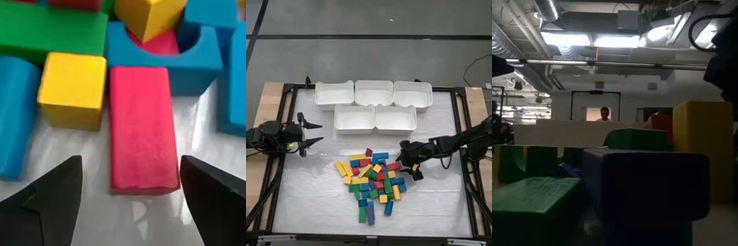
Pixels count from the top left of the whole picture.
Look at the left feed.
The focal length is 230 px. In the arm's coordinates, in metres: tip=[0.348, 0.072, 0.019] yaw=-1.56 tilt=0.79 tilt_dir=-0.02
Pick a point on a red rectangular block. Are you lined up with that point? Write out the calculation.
Red rectangular block: pixel (142, 128)
Spot straight below the gripper: (129, 167)
Error right in the image ≈ 0.006 m
Error up in the image ≈ 0.015 m
Image right, in the arm's axes = (cos(yaw), sin(yaw)) = (cos(-1.56), sin(-1.56)) = (0.011, -1.000)
Image up, in the arm's axes = (-sin(yaw), cos(yaw)) = (1.000, 0.011)
Move = error right × image right + error up × image up = 0.006 × (0.011, -1.000) + 0.015 × (1.000, 0.011) = (0.015, -0.006) m
New position = tip + move = (0.348, 0.072) + (0.015, -0.006) = (0.363, 0.066) m
Length of the move = √(0.015² + (-0.006)²) = 0.016 m
Lined up (within 0.02 m)? 0.016 < 0.02, so yes
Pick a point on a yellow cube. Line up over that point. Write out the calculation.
Yellow cube: pixel (73, 90)
Spot straight below the gripper: (129, 167)
Error right in the image ≈ -0.027 m
Error up in the image ≈ 0.033 m
Image right, in the arm's axes = (cos(yaw), sin(yaw)) = (cos(-1.56), sin(-1.56)) = (0.011, -1.000)
Image up, in the arm's axes = (-sin(yaw), cos(yaw)) = (1.000, 0.011)
Move = error right × image right + error up × image up = -0.027 × (0.011, -1.000) + 0.033 × (1.000, 0.011) = (0.033, 0.027) m
New position = tip + move = (0.348, 0.072) + (0.033, 0.027) = (0.381, 0.099) m
Length of the move = √(0.033² + 0.027²) = 0.043 m
Lined up already (within 0.02 m)? 0.043 ≥ 0.02, so no
